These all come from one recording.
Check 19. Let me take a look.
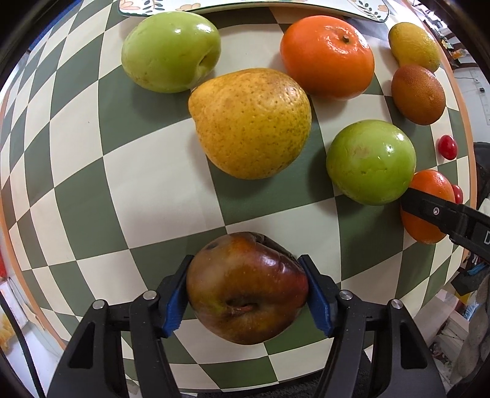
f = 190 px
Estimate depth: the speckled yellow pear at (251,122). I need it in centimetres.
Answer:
roughly 6.2 centimeters
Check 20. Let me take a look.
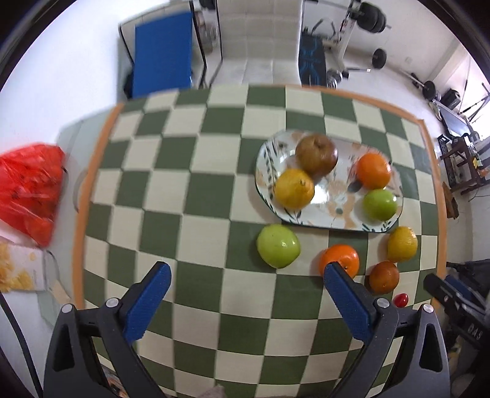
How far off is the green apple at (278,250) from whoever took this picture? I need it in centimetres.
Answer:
roughly 23.5 centimeters
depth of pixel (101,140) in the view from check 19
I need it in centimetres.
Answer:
roughly 10.1 centimeters
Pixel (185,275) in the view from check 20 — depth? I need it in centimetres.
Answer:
roughly 27.5 centimeters
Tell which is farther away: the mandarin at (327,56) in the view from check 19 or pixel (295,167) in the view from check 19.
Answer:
pixel (295,167) in the view from check 19
